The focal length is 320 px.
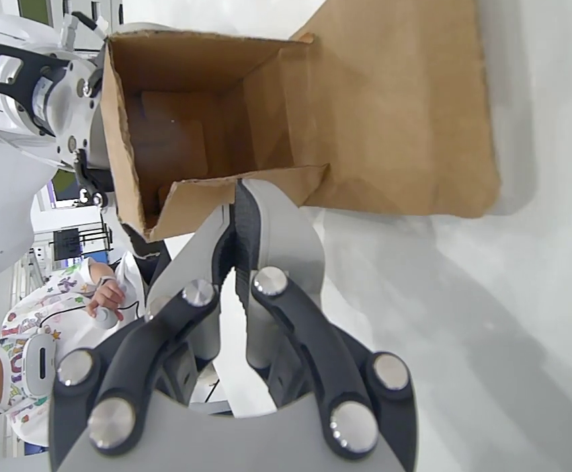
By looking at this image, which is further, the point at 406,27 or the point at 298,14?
the point at 298,14

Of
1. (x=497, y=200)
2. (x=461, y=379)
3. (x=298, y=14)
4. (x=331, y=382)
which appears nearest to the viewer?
(x=331, y=382)

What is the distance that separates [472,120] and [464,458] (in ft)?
0.36

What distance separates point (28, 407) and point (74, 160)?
894 mm

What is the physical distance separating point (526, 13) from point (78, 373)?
12.8 cm

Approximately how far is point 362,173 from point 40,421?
3.301 ft

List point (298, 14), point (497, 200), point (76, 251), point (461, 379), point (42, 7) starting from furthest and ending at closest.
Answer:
point (76, 251), point (42, 7), point (298, 14), point (461, 379), point (497, 200)

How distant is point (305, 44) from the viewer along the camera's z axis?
12.5cm

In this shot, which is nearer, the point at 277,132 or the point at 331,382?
the point at 331,382

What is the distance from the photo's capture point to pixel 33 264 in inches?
186.78

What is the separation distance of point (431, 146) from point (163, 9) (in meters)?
0.31

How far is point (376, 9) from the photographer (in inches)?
3.83

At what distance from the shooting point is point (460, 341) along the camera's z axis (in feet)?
0.36

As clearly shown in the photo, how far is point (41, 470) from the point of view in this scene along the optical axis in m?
0.38

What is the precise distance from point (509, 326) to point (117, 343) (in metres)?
0.10

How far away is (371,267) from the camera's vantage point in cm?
13.5

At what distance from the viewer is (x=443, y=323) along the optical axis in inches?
4.41

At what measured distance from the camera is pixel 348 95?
0.384 feet

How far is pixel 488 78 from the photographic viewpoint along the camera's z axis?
0.267 ft

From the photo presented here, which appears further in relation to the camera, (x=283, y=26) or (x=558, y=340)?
(x=283, y=26)

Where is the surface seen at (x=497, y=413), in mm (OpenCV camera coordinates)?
(63, 53, 103)

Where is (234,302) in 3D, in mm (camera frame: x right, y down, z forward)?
(-47, 58, 286)

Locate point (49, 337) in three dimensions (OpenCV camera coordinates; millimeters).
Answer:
(-627, 275, 792)
